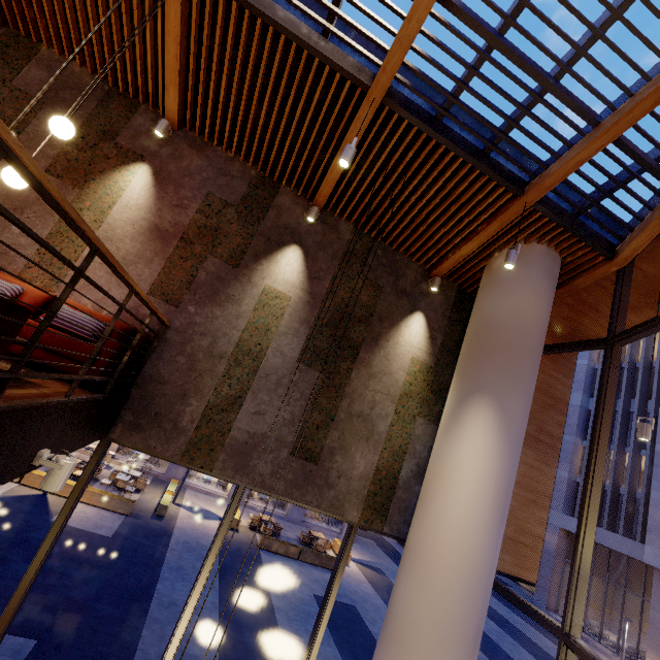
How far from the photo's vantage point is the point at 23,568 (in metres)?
8.66

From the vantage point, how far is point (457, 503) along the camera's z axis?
14.7 feet

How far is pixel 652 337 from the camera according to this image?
26406mm

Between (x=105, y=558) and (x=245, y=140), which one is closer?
(x=245, y=140)

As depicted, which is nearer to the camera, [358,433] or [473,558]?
[473,558]

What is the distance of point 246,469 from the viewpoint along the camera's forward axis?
5027 millimetres

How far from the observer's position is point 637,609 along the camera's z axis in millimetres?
24859

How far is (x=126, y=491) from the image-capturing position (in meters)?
15.5

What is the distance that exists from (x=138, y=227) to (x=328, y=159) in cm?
321

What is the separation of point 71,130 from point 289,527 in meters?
21.9

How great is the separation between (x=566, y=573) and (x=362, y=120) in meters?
34.7

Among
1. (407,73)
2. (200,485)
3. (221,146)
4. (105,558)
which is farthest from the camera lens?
(200,485)

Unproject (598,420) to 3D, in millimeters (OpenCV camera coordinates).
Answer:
(3838, 1289, 4715)

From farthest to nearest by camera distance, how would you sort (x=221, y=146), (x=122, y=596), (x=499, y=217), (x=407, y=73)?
(x=122, y=596) > (x=221, y=146) > (x=499, y=217) > (x=407, y=73)

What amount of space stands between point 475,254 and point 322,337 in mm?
3362

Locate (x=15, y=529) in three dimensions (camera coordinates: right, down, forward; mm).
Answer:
(-9553, 6070, 10039)

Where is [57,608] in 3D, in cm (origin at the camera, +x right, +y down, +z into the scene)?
(-652, 667, 789)

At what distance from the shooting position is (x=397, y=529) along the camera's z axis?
5.63 metres

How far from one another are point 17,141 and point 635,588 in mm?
40331

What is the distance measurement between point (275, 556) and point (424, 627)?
13765 millimetres

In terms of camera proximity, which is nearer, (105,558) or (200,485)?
(105,558)

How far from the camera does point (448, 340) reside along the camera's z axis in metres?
6.55

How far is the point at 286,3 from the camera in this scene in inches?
163
